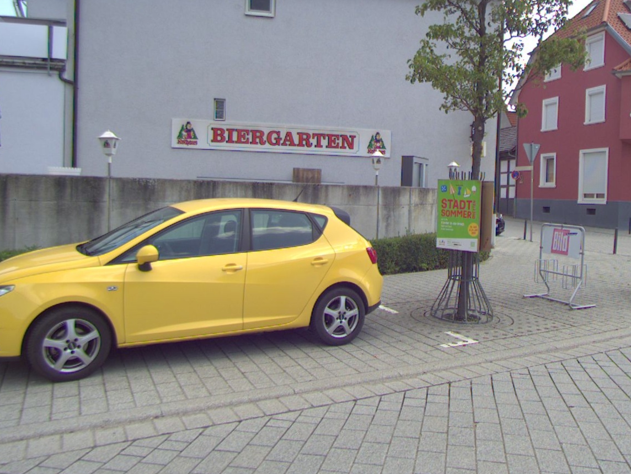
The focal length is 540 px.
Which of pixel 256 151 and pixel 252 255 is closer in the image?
pixel 252 255

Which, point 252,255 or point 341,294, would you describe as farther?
point 341,294

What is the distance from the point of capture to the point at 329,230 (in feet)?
18.7

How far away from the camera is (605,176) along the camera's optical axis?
87.8 feet

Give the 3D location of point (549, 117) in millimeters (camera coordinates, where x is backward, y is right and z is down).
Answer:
(-31056, 14013, -6814)

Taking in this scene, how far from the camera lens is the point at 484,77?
21.1ft

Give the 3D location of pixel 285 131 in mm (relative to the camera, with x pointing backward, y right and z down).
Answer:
(-15081, -817, -2802)

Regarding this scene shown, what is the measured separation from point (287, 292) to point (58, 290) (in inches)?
76.4

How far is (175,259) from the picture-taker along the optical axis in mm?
4955

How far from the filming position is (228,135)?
588 inches

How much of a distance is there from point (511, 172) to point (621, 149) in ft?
28.8

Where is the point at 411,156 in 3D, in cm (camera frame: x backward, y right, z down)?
(-1274, 229, -185)

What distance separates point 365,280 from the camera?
5.81 m

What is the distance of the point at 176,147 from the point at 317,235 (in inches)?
404

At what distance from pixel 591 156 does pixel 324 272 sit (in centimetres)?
2727

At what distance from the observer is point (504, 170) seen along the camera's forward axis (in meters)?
36.1

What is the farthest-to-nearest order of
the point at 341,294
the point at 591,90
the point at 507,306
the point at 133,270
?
the point at 591,90 → the point at 507,306 → the point at 341,294 → the point at 133,270

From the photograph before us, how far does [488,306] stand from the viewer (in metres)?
7.26

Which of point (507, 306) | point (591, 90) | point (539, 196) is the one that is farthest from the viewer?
point (539, 196)

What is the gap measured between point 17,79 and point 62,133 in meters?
1.65

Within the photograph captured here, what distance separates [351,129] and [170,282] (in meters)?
11.0

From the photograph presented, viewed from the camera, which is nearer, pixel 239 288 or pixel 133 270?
pixel 133 270

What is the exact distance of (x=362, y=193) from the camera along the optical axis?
10931 millimetres
